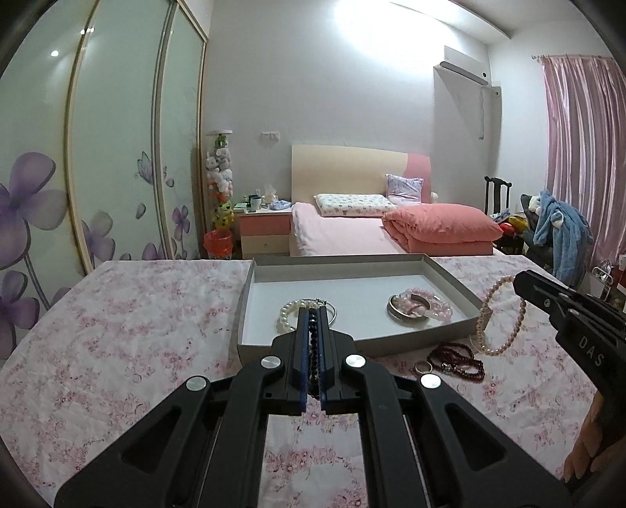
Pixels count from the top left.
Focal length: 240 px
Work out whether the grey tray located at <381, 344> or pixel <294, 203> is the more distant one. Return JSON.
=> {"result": "pixel <294, 203>"}
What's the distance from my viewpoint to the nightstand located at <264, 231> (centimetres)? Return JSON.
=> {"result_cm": 204.1}
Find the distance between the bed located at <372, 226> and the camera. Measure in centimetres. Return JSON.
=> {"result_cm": 173.2}
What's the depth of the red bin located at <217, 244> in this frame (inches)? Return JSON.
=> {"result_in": 76.0}
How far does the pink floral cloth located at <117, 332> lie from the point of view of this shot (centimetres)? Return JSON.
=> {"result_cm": 23.8}
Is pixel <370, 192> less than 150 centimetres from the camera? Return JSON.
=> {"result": false}
